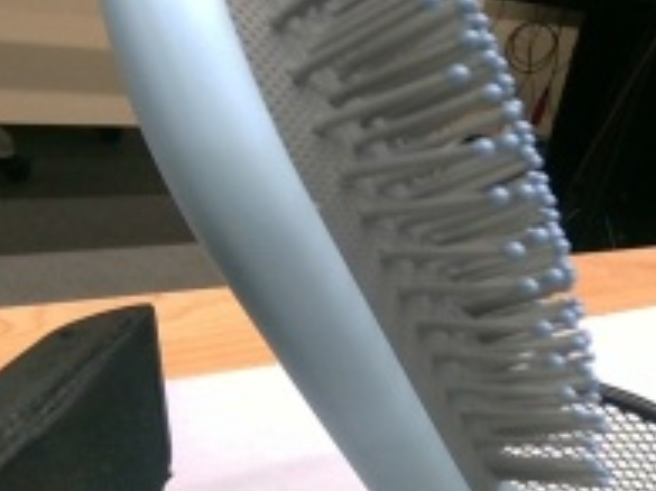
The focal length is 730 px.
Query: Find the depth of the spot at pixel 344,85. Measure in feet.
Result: roughly 0.3 ft
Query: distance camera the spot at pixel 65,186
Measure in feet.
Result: roughly 5.9 ft
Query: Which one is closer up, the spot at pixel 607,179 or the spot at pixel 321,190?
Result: the spot at pixel 321,190
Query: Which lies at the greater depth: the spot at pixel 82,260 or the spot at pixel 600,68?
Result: the spot at pixel 82,260
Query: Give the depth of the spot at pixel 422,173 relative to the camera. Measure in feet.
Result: roughly 0.3 ft
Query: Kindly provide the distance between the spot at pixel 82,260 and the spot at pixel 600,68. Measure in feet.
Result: roughly 3.6 ft
